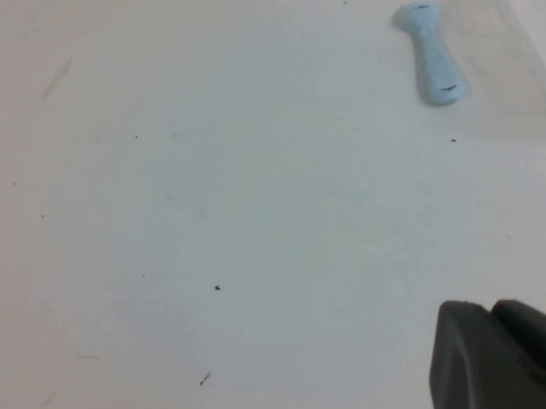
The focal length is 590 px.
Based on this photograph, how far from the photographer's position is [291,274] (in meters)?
0.27

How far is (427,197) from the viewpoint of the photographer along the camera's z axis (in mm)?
297

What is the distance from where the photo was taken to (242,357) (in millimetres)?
244

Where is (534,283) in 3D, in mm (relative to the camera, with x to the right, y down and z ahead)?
(108, 33, 248)

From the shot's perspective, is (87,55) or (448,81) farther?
(87,55)

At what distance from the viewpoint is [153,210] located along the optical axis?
323 mm

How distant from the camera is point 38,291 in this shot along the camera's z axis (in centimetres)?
29.1

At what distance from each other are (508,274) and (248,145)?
165 mm

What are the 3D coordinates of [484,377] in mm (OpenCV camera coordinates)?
(29, 24, 83)

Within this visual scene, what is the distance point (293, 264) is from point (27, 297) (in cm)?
13.1

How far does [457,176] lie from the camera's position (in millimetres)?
305

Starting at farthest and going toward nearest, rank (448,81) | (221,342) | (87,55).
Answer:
(87,55) > (448,81) > (221,342)

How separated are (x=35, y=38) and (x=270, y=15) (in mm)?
205

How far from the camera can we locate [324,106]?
0.37 metres

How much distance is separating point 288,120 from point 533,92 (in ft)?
0.47

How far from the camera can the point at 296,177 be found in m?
0.33

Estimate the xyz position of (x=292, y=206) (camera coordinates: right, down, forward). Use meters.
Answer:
(0.010, 0.001, 0.307)

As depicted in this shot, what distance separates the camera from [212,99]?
0.40 metres

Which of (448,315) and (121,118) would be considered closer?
(448,315)

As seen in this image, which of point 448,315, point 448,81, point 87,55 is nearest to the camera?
point 448,315

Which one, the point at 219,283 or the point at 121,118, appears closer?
the point at 219,283

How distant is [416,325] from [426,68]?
192mm

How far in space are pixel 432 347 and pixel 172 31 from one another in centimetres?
34.9
